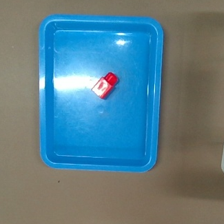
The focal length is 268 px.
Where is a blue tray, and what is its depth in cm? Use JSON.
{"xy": [46, 92], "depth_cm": 59.1}
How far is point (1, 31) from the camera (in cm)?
58.8
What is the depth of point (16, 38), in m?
0.590
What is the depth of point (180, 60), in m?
0.591
